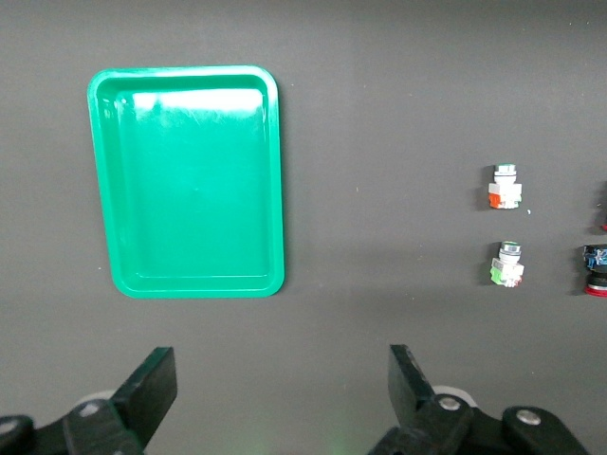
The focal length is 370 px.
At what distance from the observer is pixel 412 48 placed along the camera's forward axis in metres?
0.506

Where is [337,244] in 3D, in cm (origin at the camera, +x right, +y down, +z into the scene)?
(4.7, 1.9, 56.9)

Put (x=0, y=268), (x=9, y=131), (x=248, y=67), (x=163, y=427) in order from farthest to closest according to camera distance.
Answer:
(x=163, y=427), (x=0, y=268), (x=9, y=131), (x=248, y=67)

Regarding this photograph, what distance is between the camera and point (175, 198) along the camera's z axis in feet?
1.829

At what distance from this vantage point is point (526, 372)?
0.609 m

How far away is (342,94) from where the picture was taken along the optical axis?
52.1cm

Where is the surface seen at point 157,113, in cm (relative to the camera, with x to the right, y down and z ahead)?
(-21.6, -17.2, 53.1)

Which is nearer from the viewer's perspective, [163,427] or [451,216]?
[451,216]

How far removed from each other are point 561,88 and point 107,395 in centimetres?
86.8

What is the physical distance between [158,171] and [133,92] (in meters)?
0.116

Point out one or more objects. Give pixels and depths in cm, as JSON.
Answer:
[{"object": "green tray", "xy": [189, 189], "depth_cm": 55.4}, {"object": "green buttons", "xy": [505, 187], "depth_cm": 51.2}]

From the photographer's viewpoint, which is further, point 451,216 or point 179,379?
point 179,379

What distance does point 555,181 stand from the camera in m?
0.541

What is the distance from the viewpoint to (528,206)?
0.550 metres

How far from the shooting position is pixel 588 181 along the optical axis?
0.540m

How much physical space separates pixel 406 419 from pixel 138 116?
547mm

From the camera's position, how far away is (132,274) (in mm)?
574

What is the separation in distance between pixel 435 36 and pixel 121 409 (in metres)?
0.559
